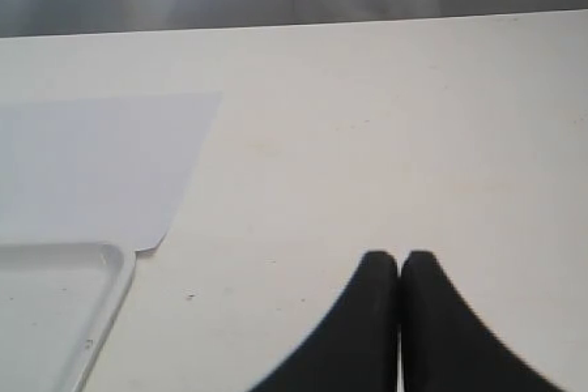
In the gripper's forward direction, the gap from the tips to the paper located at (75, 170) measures 34.3 centimetres.
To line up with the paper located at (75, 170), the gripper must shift left.
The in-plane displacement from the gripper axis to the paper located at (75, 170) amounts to 22.7 centimetres to the left and 10.2 centimetres down.
